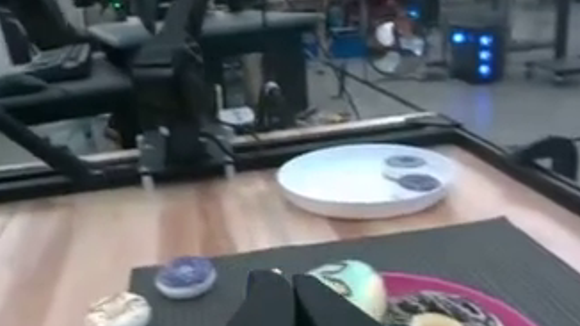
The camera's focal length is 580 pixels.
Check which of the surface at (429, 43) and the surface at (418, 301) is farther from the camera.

The surface at (429, 43)

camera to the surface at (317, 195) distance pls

0.616 meters

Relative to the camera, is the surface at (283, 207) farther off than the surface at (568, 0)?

Nope

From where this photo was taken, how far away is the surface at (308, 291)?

0.098 meters

